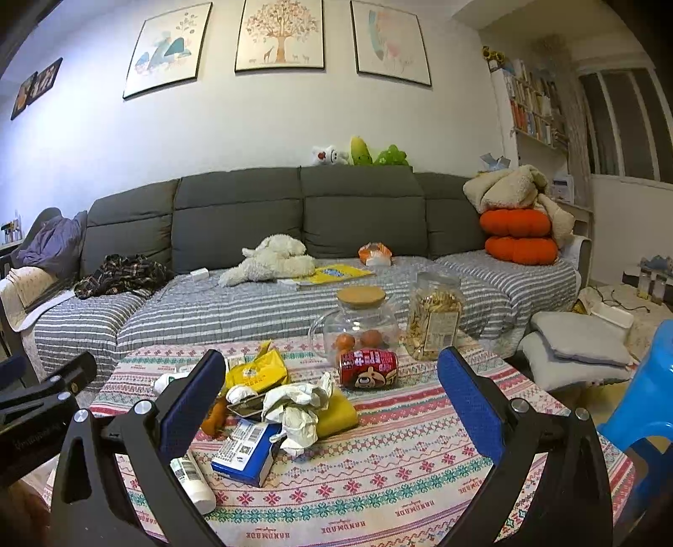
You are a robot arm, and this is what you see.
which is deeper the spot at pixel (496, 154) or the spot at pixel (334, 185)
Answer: My answer is the spot at pixel (496, 154).
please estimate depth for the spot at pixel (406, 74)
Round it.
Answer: It's roughly 122 centimeters from the lens.
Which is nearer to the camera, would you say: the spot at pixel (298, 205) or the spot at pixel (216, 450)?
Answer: The spot at pixel (216, 450) is in front.
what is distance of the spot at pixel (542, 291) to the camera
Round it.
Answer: About 72 centimeters.
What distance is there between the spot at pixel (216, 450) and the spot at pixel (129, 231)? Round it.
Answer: roughly 107 centimeters
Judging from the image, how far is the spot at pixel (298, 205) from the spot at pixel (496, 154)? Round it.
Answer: It's about 149 centimeters.
